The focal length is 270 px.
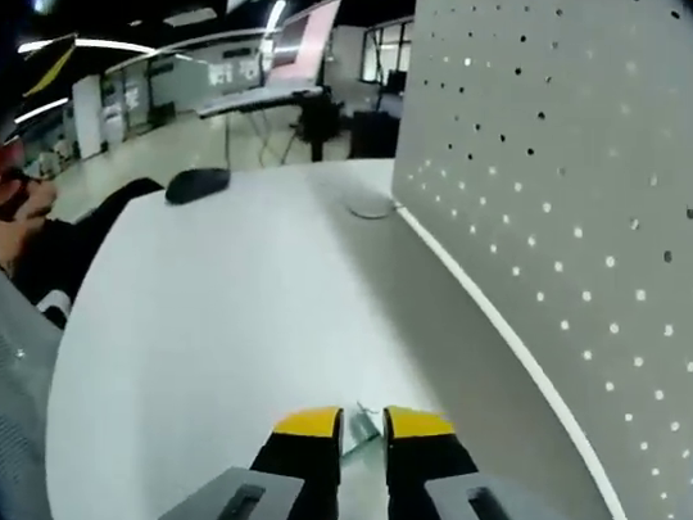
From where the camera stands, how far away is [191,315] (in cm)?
17.9

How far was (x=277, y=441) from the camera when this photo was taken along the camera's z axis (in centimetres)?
6.6

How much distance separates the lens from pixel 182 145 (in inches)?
98.35

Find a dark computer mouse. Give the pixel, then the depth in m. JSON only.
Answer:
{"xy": [195, 185], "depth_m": 0.320}

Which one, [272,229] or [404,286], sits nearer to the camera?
[404,286]

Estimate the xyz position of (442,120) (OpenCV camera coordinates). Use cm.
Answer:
(8.0, -12.2, 20.2)

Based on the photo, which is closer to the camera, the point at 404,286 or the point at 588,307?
the point at 588,307

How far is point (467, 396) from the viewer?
0.458 feet

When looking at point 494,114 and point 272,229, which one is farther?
point 272,229

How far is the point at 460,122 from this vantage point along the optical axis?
0.182 metres

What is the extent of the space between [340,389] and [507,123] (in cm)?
19.8

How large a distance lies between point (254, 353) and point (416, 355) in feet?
0.343

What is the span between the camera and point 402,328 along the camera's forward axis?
181mm

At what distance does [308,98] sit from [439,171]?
425 millimetres

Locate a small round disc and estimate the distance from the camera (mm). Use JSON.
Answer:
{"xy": [368, 207], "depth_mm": 312}

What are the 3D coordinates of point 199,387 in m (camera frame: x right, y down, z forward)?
(-0.092, 0.076, 0.136)

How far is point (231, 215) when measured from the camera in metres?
0.292

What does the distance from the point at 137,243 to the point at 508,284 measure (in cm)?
36.9

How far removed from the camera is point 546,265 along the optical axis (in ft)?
0.441

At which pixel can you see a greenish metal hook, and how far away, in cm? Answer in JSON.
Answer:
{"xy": [359, 434], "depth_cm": 12.3}

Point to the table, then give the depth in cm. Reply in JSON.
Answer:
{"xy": [230, 297], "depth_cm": 19.5}
